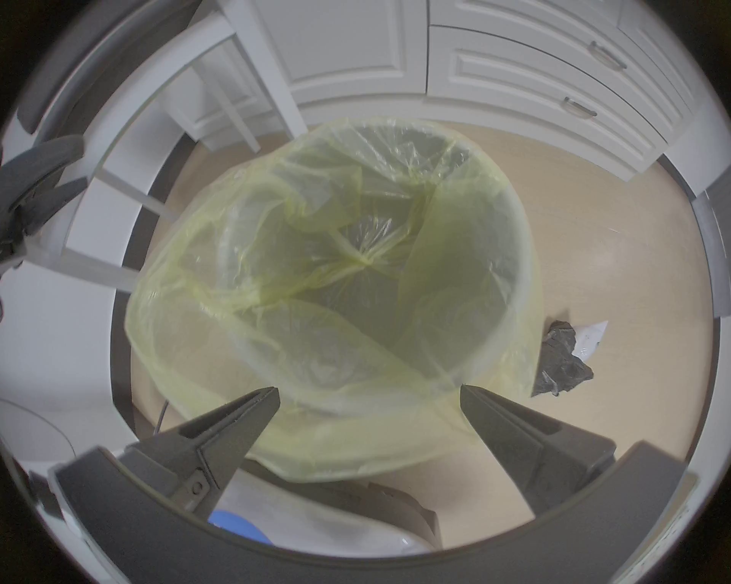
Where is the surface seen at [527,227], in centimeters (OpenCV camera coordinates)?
(10.8, -4.4, 10.6)

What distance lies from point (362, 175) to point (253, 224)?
114mm

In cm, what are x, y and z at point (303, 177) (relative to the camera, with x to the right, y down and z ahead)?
(-5.9, -10.9, 16.6)

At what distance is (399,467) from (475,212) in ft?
1.36

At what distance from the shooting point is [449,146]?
138mm

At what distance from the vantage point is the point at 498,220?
0.12 metres

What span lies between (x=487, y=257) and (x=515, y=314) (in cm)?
5.2

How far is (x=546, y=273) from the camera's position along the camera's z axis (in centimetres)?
31.1

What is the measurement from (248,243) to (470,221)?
0.19 m

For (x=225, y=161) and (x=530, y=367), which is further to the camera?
(x=225, y=161)

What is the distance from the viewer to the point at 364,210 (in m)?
0.22

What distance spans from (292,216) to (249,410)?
0.17m

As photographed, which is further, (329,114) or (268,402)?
(329,114)

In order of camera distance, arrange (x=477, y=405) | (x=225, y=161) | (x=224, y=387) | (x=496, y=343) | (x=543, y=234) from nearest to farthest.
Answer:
(x=477, y=405)
(x=496, y=343)
(x=543, y=234)
(x=224, y=387)
(x=225, y=161)

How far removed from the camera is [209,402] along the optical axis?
1.192 feet

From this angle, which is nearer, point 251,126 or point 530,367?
point 530,367

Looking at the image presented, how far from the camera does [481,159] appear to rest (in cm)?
12.6

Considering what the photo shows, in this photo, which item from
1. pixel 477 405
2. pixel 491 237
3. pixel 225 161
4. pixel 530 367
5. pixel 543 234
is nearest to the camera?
pixel 477 405

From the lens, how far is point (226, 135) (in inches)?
19.24

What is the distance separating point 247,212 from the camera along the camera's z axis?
0.14 metres

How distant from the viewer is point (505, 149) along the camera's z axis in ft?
1.24

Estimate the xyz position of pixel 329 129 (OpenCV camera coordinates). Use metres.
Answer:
(-0.034, -0.152, 0.150)

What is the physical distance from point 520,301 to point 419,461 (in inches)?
13.97
